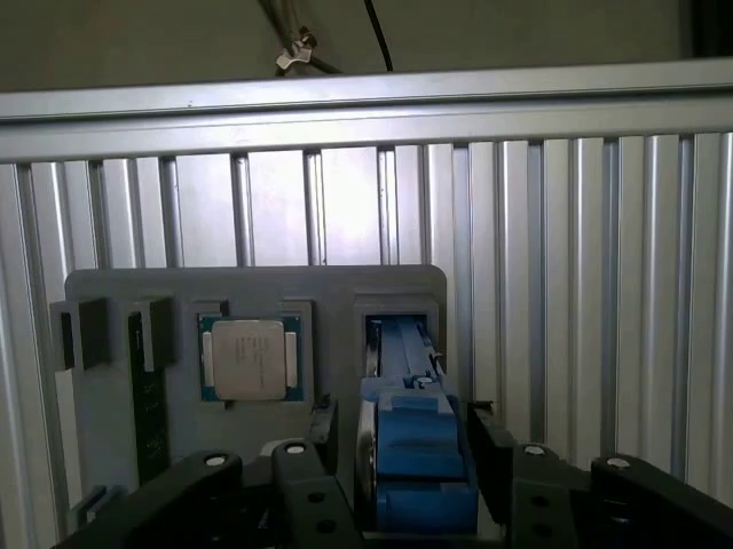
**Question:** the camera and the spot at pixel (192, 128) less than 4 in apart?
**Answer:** no

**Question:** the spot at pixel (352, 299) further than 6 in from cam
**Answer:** yes

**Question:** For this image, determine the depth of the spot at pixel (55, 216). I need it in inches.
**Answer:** 10

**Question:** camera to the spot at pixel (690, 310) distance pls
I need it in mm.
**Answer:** 248

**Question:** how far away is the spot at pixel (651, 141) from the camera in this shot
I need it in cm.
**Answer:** 24

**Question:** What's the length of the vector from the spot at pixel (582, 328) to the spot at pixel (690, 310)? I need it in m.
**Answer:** 0.06

